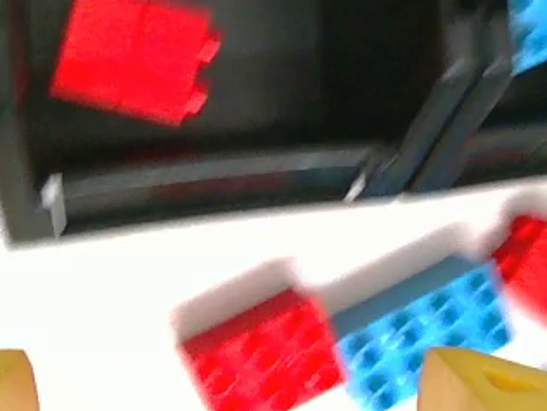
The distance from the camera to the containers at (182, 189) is nineteen centimetres.
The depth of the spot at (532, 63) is twenty-four centimetres.
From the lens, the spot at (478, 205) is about twenty-seven centimetres away.
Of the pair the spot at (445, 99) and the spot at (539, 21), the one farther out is the spot at (539, 21).
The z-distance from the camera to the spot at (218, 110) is twenty-three centimetres.
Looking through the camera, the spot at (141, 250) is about twenty-three centimetres away.
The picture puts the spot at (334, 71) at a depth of twenty-three centimetres.
